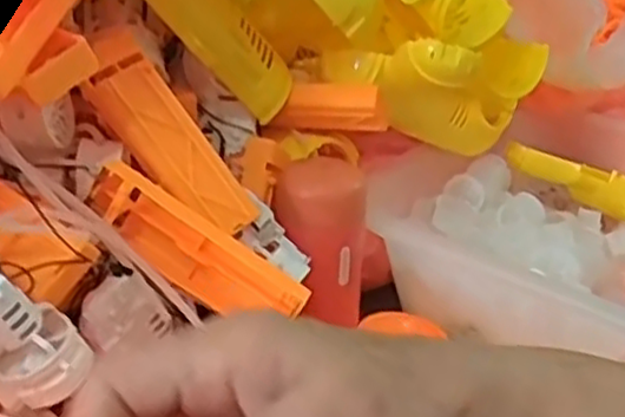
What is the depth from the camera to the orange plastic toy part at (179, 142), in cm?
40.5
